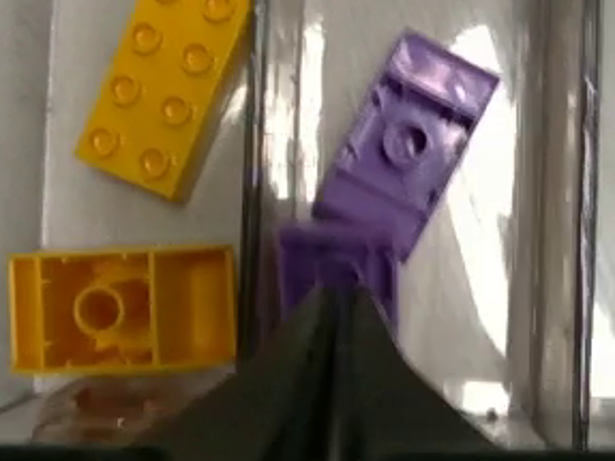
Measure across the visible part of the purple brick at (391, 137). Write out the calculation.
Actual span ≈ 3.1 cm
Opposite edges: (356, 120), (454, 169)
Span in pixels = √((454 − 356)² + (169 − 120)²) = 110 px
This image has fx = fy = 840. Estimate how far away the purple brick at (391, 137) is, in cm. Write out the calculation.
Depth = focal length × actual span ÷ span in pixels = 840 × 3.1 ÷ 110 = 23.7 cm
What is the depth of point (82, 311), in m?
0.219
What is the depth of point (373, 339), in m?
0.116
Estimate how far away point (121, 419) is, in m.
0.217
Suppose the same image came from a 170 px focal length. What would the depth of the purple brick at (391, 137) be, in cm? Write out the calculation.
Depth = focal length × actual span ÷ span in pixels = 170 × 3.1 ÷ 110 = 4.8 cm
